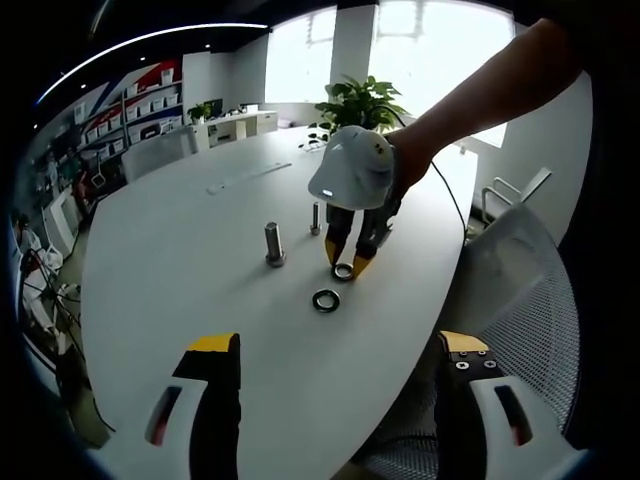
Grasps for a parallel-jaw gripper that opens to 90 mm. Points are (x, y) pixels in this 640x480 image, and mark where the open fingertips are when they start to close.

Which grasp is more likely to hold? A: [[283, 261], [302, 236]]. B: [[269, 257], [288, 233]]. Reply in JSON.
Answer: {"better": "B", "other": "misses"}

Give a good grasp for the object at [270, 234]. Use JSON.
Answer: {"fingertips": [[256, 246], [291, 241]]}

